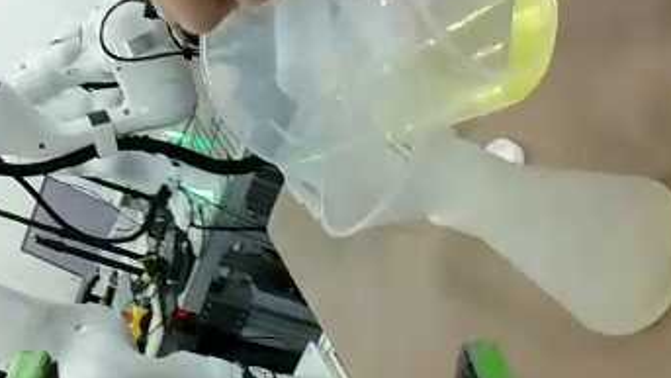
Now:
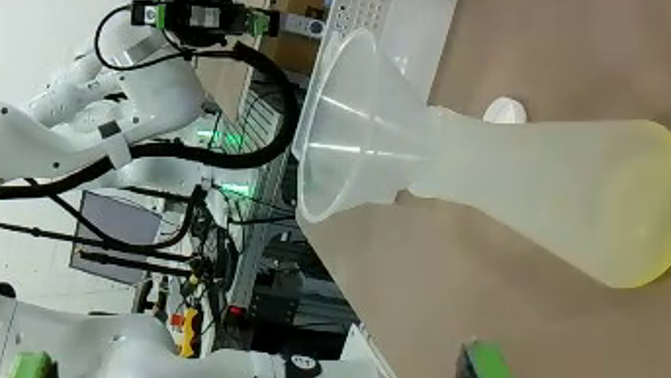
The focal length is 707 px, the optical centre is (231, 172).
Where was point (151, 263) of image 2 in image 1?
[103, 256]
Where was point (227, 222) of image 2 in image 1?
[189, 225]
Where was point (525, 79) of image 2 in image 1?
[524, 124]
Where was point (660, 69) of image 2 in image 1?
[665, 132]
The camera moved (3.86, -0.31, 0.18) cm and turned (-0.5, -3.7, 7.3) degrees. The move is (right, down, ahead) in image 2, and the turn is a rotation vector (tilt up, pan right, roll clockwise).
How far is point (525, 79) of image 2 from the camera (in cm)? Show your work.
Same point in image 1: (524, 124)
Lens distortion: too large to triangulate
Depth: about 56.2 cm
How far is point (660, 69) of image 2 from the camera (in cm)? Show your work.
Same point in image 1: (665, 132)
Lens distortion: too large to triangulate
Depth: about 40.2 cm
